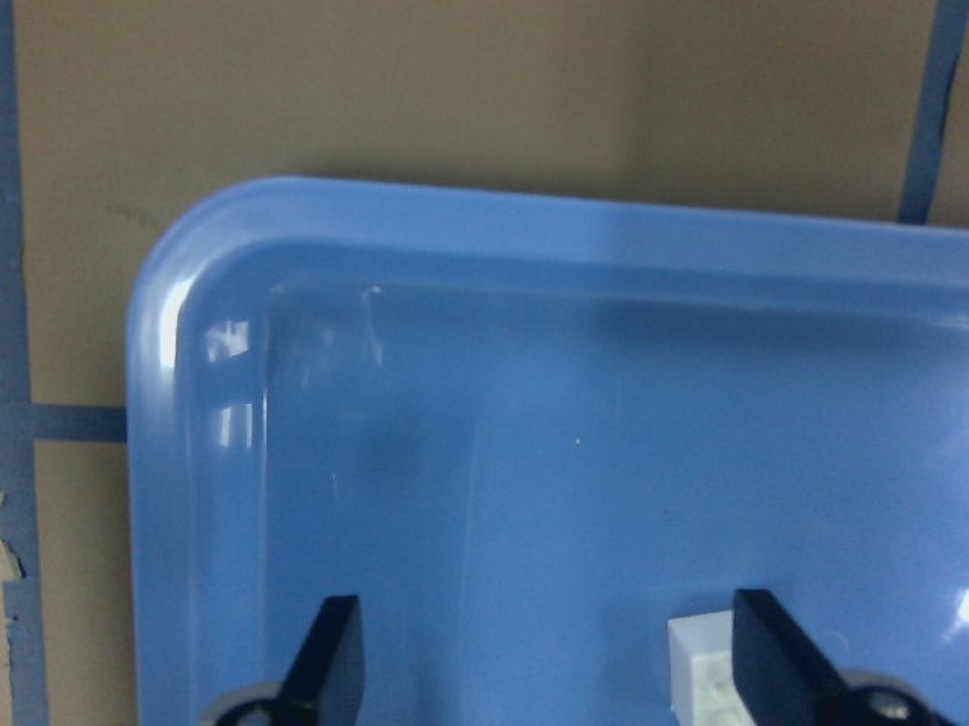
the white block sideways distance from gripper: 4.7 cm to the right
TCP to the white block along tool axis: 3.2 cm
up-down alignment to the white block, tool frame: 3.2 cm down
